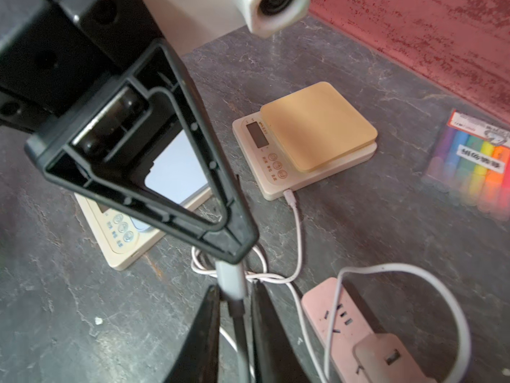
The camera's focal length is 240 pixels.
Suppose a leash fixed at the camera lets a toy go as far as the tan platform at most. Could the toy get to the pink power strip?
yes
Reading the objects left to right like words in a sentence, does the grey charging plug come before or after the tan platform?
before
Does the pink power strip miss out on being the more distant of it and the grey charging plug from the lens?
no
Which edge of the image, left or right, should be trimmed inward to remove the grey charging plug while keeping the pink power strip?
left
Turning the photo upside down by spinning it 180 degrees, on which side would the pink power strip appear, left or right?
left
If the tan platform were moved across to the opposite side of the gripper, which way would it go in the image, left or right?
left
